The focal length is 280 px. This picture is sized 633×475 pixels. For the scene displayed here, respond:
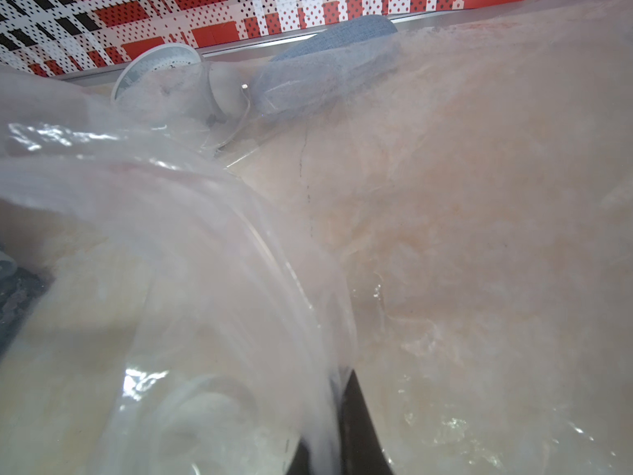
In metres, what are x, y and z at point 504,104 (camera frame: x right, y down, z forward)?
(0.182, -0.120, 0.255)

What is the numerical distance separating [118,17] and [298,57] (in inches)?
10.54

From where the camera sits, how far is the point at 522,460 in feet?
0.53

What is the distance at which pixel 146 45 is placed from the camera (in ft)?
1.39

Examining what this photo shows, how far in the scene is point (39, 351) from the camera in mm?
278

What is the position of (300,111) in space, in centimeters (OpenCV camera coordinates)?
(-1.7, -13.2, 30.9)

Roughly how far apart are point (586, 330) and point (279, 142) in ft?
0.97

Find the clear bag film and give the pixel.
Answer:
[193, 248]

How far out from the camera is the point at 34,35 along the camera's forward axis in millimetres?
416

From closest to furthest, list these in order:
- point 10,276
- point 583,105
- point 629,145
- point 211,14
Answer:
point 629,145 → point 583,105 → point 10,276 → point 211,14

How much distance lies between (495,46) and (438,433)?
35.5 centimetres

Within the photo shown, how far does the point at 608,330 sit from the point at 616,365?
0.066ft

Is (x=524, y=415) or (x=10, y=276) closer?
(x=524, y=415)

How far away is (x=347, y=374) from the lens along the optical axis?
20.3 cm

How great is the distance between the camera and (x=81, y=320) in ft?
0.92

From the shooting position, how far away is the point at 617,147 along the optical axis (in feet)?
0.71

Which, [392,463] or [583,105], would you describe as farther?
[583,105]

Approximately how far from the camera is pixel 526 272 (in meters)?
0.20
